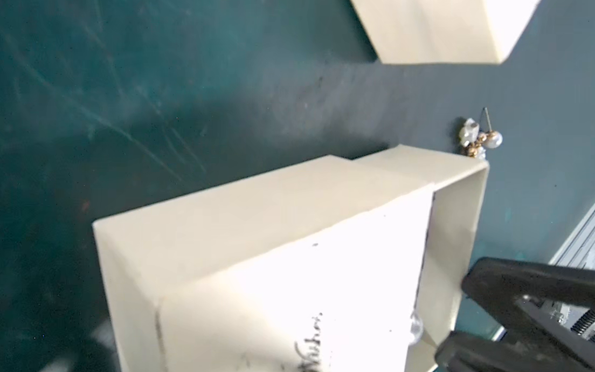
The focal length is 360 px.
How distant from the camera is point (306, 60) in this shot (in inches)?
4.17

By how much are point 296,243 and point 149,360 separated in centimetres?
3.6

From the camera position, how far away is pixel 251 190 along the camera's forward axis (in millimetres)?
94

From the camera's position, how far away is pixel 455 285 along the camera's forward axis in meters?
0.156

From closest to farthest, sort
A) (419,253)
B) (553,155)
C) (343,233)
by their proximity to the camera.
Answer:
1. (343,233)
2. (419,253)
3. (553,155)

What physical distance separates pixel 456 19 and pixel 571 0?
16.0cm

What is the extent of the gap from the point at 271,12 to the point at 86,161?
0.187 ft

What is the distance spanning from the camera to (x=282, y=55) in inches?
3.92

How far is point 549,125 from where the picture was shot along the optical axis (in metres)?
0.244

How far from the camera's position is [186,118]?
0.274 feet

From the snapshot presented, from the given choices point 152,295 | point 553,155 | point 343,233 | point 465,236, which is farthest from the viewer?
point 553,155

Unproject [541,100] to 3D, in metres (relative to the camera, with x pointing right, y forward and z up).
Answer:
(0.125, 0.224, 0.041)

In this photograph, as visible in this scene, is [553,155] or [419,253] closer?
[419,253]

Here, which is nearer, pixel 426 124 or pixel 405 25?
pixel 405 25

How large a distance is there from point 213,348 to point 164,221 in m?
0.028

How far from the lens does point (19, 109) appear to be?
0.059 meters

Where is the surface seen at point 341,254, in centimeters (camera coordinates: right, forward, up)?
(0.9, 8.4, -1.5)

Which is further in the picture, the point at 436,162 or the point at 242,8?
the point at 436,162

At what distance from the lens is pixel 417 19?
0.339 feet

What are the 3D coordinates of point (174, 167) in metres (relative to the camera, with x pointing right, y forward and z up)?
(-0.030, 0.084, 0.004)

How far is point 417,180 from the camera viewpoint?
0.104 m

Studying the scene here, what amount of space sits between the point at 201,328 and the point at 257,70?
62mm
